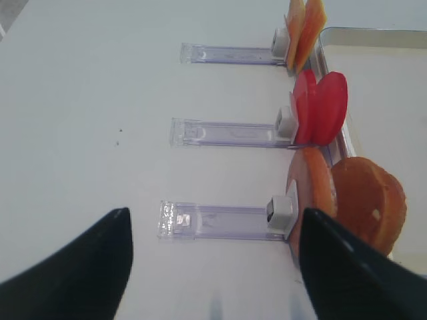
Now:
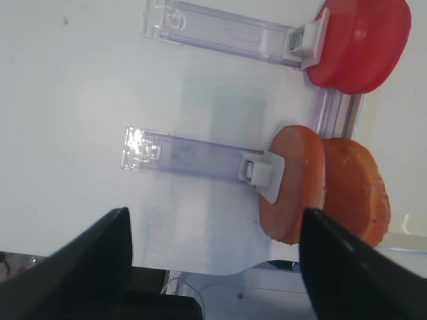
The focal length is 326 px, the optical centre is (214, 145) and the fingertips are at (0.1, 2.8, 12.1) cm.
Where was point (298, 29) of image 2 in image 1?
[278, 114]
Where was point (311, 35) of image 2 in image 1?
[287, 111]
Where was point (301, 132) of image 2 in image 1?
[303, 155]
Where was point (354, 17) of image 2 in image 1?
[307, 91]
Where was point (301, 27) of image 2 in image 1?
[279, 110]
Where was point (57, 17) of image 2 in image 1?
[112, 142]
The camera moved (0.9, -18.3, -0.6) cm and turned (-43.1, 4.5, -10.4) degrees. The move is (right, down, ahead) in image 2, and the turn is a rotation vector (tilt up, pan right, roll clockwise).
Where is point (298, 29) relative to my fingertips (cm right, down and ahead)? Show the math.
Same point in image 1: (278, 114)
Lens distortion: small
Corrected for the turn = (278, 114) rotated by (43.1, -4.5, 10.4) degrees = (311, -198)
Shift in y = -198 − 29 = -227 px
Pixels from centre = -198 − 145 = -343 px
Depth = (focal length × move down − pixels from centre × move ahead) / shift = (326 × (-18.3) − (-343) × (-0.6)) / (-227) = (-5965.8 − 205.8) / (-227) = -6171.6 / (-227) = 27.2 cm
Right of the camera = (x − centre x) × depth / focal length = (298 − 214) × 27.2 / 326 = 7.0 cm
Down from the camera = (y − centre y) × depth / focal length = (29 − 145) × 27.2 / 326 = -9.7 cm
Offset = (right, down, depth) − fingertips = (7.0, -9.7, 27.2) − (0.1, 2.8, 12.1) = (6.9, -12.5, 15.1) cm
Is that point where the fingertips would close? no
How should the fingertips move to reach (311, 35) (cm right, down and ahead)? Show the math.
Same point in image 1: (287, 111)
Lens distortion: small
Corrected for the turn = (287, 111) rotated by (43.1, -4.5, 10.4) degrees = (325, -201)
Shift in y = -201 − 35 = -236 px
Pixels from centre = -201 − 145 = -346 px
Depth = (focal length × move down − pixels from centre × move ahead) / shift = (326 × (-18.3) − (-346) × (-0.6)) / (-236) = (-5965.8 − 207.6) / (-236) = -6173.4 / (-236) = 26.2 cm
Right of the camera = (x − centre x) × depth / focal length = (311 − 214) × 26.2 / 326 = 7.8 cm
Down from the camera = (y − centre y) × depth / focal length = (35 − 145) × 26.2 / 326 = -8.8 cm
Offset = (right, down, depth) − fingertips = (7.8, -8.8, 26.2) − (0.1, 2.8, 12.1) = (7.7, -11.6, 14.1) cm
Is that point where the fingertips would close? no
